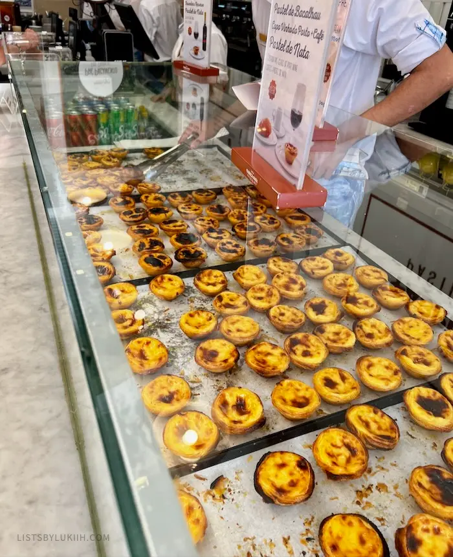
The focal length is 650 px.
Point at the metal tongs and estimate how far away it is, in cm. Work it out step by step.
Position in the image: (164, 159)
Opposite edges: (143, 173), (198, 135)
Apparent span = √((198 - 143)² + (173 - 135)²) = 67 px
Physical span ≈ 21.0 cm
Distance = focal length · physical span / apparent span = 650 · 21.0 / 67 = 203.7 cm
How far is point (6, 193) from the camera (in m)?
2.438
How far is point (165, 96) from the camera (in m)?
2.353
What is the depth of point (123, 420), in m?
1.042
